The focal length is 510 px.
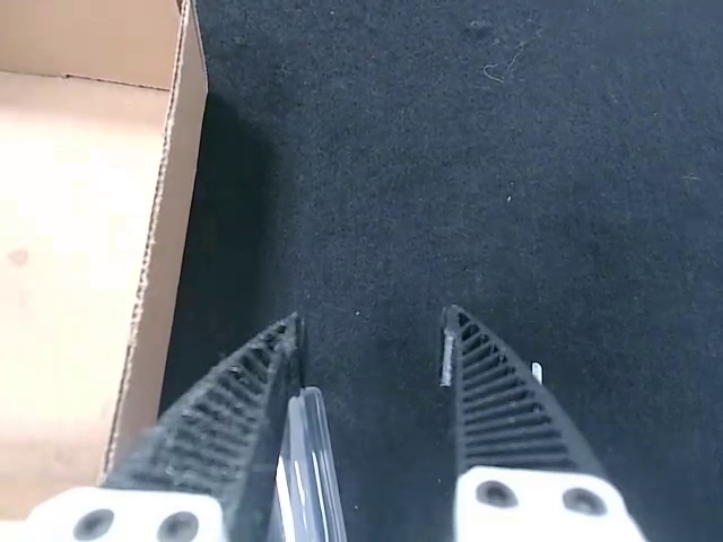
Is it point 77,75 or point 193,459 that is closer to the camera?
point 193,459

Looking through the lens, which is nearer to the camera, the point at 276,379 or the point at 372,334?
the point at 276,379

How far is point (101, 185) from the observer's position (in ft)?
0.600

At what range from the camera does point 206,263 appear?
0.182 meters

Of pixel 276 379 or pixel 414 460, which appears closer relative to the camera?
pixel 276 379

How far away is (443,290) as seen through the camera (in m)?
0.191

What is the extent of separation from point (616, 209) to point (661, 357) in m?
0.060

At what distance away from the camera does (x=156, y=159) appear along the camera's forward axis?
0.190m

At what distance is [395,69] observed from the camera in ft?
0.705

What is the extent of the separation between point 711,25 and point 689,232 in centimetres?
11.1

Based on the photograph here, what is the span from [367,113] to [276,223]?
6.0 centimetres

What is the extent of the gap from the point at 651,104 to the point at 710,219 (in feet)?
0.183

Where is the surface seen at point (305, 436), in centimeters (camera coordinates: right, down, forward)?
(-1.6, 5.5, 16.3)

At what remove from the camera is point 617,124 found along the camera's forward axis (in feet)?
0.722

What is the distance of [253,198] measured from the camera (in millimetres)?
191

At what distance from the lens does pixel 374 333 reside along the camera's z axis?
18.3 cm

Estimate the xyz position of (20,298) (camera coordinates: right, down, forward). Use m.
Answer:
(-0.110, 0.011, 0.170)

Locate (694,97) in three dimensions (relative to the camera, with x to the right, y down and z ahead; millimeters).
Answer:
(152, -75, 229)

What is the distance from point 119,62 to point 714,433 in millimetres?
255

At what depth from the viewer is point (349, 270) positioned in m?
0.188

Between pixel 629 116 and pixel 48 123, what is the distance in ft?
0.765
